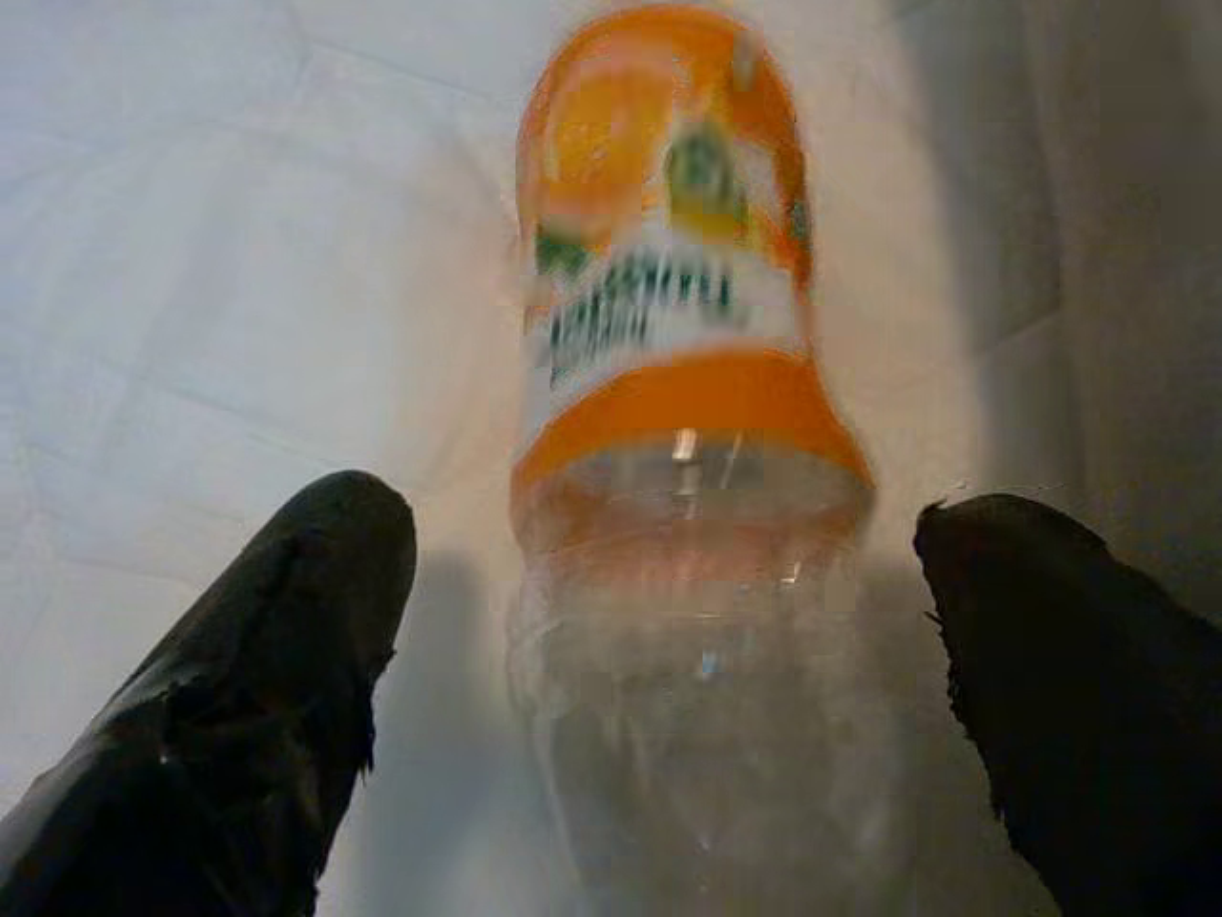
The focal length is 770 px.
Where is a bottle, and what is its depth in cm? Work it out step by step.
Location: (690, 505)
Edges: (516, 456), (863, 463)
Span in the image = sqrt((863 - 516)^2 + (463 - 456)^2) = 347 px
Physical span ≈ 5.2 cm
Depth = focal length * physical span / span in the image = 770 * 5.2 / 347 = 11.5 cm
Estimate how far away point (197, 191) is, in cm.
17.6
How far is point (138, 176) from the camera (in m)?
0.18
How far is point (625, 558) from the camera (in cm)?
11.1
